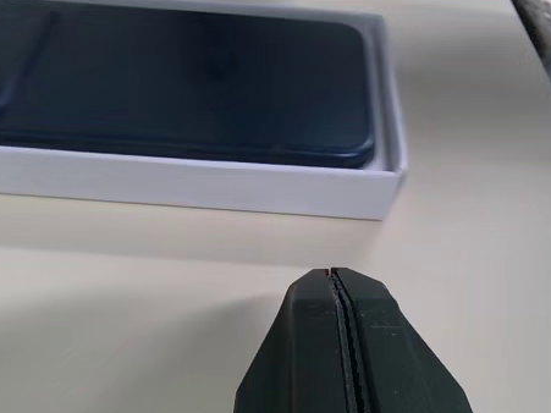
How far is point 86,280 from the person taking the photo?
0.421 feet

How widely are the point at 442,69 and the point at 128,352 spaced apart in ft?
0.558

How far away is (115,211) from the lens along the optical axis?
144mm

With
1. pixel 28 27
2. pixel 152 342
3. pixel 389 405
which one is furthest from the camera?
pixel 28 27

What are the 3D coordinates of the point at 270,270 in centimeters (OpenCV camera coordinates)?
(-0.1, 1.8, 13.4)

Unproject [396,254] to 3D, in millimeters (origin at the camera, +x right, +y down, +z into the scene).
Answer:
(36, 14, 142)

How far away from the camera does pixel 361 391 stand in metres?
0.061

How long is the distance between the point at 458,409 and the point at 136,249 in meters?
0.099

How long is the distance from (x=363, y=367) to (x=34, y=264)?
102 millimetres

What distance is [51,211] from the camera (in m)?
0.142

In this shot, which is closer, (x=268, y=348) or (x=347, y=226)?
(x=268, y=348)

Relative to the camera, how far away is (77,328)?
119 millimetres

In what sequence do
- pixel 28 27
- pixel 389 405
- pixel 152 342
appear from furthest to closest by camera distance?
pixel 28 27, pixel 152 342, pixel 389 405

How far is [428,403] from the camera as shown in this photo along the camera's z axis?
0.197ft

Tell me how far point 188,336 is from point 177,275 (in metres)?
0.019

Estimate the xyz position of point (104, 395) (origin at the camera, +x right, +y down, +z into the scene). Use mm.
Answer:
(-39, 43, 107)

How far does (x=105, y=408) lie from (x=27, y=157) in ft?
0.236

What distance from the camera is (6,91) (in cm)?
14.6

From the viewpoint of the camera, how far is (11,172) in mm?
139

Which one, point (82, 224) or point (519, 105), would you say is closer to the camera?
point (82, 224)

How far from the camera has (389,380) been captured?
61mm

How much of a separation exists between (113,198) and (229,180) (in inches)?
1.43

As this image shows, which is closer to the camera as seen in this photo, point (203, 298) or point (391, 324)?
point (391, 324)
